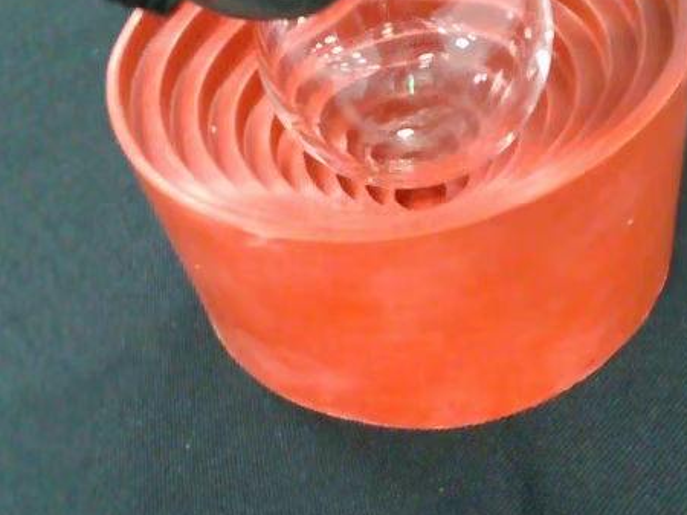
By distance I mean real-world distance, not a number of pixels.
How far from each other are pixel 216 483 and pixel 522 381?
2.14 inches

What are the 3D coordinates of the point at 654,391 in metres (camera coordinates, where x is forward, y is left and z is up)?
(0.154, -0.052, -0.023)

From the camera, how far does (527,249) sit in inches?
5.03

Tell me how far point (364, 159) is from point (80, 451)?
0.239ft

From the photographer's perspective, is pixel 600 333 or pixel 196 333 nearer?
pixel 600 333

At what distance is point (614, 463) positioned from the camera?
0.15 metres

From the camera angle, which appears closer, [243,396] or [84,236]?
[243,396]

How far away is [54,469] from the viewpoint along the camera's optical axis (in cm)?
16.7

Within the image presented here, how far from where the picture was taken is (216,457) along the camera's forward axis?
16.2 cm

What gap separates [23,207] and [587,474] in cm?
13.8

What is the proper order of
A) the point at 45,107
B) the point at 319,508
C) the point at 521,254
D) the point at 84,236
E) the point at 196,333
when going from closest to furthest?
1. the point at 521,254
2. the point at 319,508
3. the point at 196,333
4. the point at 84,236
5. the point at 45,107

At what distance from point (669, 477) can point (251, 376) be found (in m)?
0.07

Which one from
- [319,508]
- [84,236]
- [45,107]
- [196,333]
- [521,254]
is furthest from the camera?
[45,107]

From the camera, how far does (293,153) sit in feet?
0.55

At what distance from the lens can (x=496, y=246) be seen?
125 mm

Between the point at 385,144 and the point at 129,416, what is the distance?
6.9 cm

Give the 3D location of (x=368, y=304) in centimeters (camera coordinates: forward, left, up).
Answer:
(13.3, -0.4, -0.7)

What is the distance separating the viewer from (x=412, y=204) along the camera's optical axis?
159 mm

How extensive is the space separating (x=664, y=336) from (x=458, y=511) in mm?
48

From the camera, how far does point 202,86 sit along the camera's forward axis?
16.5 cm

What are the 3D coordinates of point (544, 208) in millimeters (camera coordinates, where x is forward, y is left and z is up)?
(123, -27, 7)

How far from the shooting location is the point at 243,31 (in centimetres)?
17.4

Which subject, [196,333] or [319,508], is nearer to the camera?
[319,508]
